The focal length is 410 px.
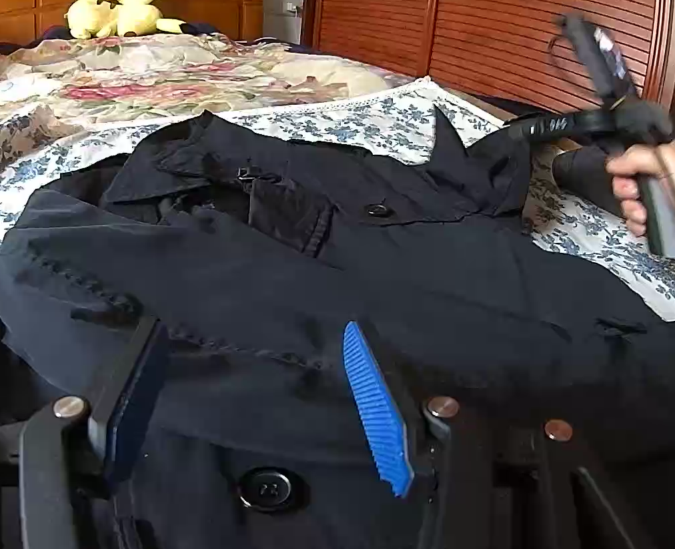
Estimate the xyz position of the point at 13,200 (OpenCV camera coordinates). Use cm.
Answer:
(-33.6, -6.9, 32.5)

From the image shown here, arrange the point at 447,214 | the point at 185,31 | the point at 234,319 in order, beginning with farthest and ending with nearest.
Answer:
the point at 185,31 > the point at 447,214 > the point at 234,319

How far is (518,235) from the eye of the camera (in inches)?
14.47

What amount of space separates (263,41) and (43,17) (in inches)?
39.06

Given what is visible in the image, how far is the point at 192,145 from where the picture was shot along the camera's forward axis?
444mm

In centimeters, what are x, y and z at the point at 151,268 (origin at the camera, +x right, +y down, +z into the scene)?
(-11.8, -0.2, 24.4)

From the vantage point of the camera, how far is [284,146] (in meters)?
0.451

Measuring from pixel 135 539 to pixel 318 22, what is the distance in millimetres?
1814

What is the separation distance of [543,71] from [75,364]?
1.041m

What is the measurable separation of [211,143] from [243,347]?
12.91 inches

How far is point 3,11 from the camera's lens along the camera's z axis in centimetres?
98.1

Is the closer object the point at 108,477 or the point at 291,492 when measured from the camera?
the point at 108,477

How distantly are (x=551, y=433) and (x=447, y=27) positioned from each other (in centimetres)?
120.3

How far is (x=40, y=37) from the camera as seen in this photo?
112.8cm

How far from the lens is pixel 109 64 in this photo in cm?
106.3

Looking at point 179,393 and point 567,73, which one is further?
point 567,73

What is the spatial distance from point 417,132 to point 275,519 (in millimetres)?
640

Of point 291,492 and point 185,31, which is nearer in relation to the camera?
point 291,492

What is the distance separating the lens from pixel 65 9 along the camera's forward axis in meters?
1.141

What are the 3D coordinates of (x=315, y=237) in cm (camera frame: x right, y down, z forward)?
(-1.9, -3.1, 34.2)

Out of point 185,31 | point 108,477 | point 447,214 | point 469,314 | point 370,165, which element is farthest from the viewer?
point 185,31

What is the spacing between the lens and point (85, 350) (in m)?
0.169

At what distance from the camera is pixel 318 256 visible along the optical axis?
0.327 meters
